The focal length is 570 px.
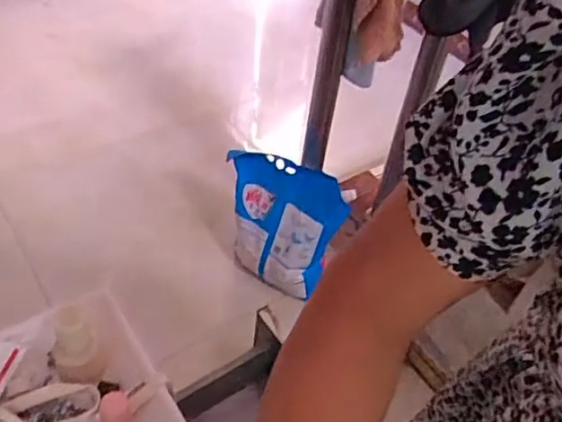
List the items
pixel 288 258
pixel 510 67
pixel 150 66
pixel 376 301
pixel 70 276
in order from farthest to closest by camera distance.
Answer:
pixel 150 66
pixel 70 276
pixel 288 258
pixel 376 301
pixel 510 67

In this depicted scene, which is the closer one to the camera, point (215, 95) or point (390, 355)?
point (390, 355)

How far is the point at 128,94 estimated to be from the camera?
85.49 inches

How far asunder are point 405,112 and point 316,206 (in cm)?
30.3

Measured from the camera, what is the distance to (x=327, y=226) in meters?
1.309

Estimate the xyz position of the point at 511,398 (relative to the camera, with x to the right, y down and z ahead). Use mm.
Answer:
(207, 168, 513)

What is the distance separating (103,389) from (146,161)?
1329 millimetres

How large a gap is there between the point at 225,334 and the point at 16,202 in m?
0.701

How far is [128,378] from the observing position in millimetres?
535

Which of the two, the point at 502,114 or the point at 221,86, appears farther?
the point at 221,86

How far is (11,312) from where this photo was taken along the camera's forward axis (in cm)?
141.8

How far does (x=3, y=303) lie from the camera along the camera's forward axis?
1423 mm

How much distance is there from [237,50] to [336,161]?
0.699m

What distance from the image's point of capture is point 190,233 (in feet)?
5.239

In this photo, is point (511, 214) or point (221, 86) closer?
point (511, 214)

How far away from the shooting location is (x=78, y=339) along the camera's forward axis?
488mm

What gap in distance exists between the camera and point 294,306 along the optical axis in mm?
1422

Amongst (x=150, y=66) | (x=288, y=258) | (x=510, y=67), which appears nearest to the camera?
(x=510, y=67)

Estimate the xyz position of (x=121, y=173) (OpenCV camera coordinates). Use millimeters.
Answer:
(-486, -114, 1741)

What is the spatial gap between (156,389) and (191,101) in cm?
181.4

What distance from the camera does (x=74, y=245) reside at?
5.223ft

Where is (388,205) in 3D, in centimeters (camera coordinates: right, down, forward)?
(6.8, -0.4, 36.2)

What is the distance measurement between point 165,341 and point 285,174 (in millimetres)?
486
